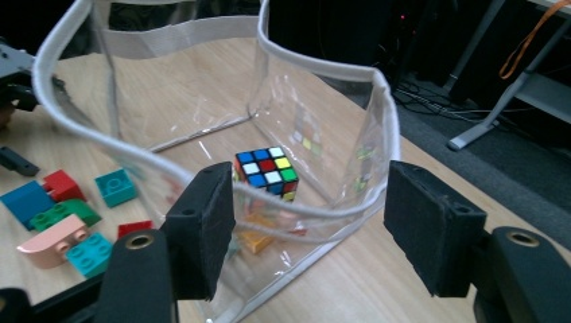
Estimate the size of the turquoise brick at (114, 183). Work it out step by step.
Real span ≈ 3.7 cm
Edge pixels: (110, 173), (122, 202)
Span in the image = sqrt((122 - 110)^2 + (202 - 173)^2) = 31 px
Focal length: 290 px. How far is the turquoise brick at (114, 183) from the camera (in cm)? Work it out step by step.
Depth = focal length * real span / span in the image = 290 * 3.7 / 31 = 34.6 cm
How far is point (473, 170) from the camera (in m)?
1.495
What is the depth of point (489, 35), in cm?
166.3
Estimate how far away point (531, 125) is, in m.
1.753
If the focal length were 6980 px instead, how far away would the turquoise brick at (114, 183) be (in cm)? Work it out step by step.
Depth = focal length * real span / span in the image = 6980 * 3.7 / 31 = 833.1 cm
